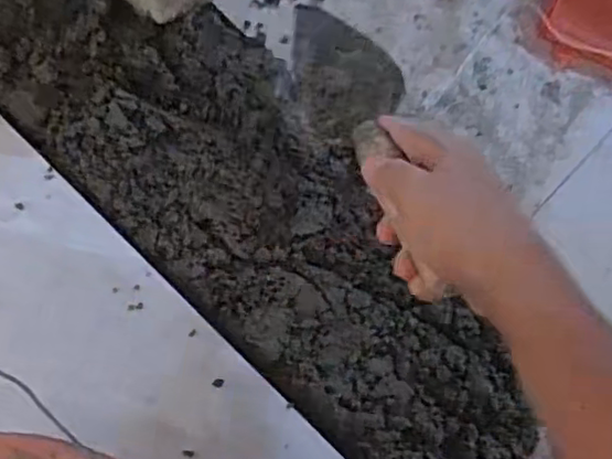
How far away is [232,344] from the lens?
520mm

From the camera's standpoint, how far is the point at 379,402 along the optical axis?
51.8 centimetres

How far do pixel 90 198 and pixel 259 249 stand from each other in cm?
13.9

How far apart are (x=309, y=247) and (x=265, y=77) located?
0.476 feet

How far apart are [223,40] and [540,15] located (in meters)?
0.283

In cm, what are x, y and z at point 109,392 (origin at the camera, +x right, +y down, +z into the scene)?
(-15.0, 12.5, 50.3)

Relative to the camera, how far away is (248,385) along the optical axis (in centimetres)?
50.9

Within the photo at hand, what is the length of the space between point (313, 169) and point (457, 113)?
143mm

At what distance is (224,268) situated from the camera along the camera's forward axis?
0.532 metres

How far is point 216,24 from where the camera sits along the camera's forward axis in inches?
23.05

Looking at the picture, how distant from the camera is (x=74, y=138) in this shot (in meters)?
0.543

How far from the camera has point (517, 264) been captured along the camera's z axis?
0.336 meters

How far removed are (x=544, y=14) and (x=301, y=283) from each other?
329 mm

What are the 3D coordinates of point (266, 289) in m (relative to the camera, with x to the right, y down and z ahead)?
(-0.032, 0.049, 0.530)

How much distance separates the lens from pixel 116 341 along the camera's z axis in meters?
0.513

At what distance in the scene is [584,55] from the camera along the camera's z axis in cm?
62.6

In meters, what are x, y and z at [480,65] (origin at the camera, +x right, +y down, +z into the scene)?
(0.153, -0.141, 0.616)

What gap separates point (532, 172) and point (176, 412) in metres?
0.361
